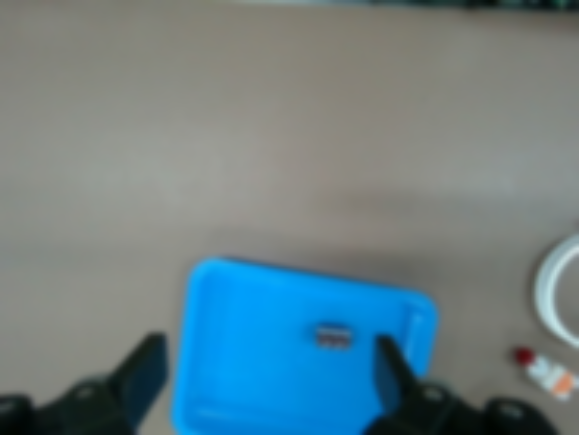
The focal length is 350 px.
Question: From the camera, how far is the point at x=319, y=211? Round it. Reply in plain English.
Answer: The camera is separated from the point at x=319, y=211 by 0.48 m.

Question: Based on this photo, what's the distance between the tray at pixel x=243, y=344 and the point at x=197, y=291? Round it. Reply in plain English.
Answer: The distance of the tray at pixel x=243, y=344 from the point at x=197, y=291 is about 0.10 m.

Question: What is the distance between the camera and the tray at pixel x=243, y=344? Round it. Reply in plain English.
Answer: Looking through the camera, the tray at pixel x=243, y=344 is about 0.50 m away.

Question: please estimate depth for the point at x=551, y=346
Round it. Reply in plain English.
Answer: The distance from the camera to the point at x=551, y=346 comes out to 0.49 m.

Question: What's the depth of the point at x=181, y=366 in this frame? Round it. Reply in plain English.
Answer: The depth at the point at x=181, y=366 is 0.48 m.

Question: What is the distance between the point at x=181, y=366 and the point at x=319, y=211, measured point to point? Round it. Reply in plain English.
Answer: The direct distance between the point at x=181, y=366 and the point at x=319, y=211 works out to 0.29 m.

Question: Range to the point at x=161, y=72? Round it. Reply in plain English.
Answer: In this image, the depth of the point at x=161, y=72 is roughly 0.47 m.

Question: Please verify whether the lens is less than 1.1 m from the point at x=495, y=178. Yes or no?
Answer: Yes.

